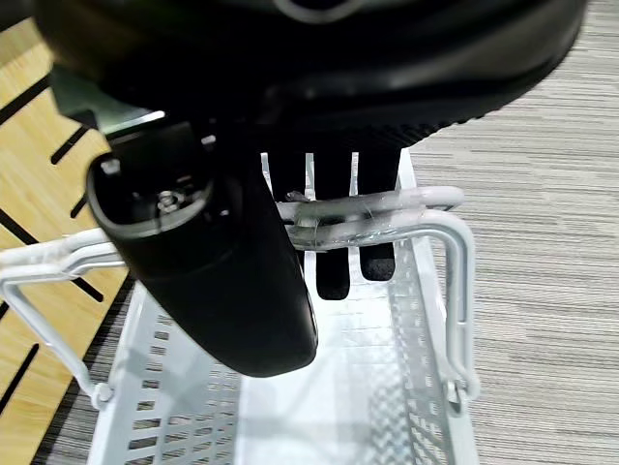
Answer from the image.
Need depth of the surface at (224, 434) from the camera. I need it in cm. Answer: 32.7 cm
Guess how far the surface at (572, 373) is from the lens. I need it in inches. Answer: 23.1 in
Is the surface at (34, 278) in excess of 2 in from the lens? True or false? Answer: true
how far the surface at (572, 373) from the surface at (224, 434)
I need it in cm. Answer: 68.2 cm
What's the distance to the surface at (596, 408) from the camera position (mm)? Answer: 544 mm
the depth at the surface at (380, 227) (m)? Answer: 0.091 m
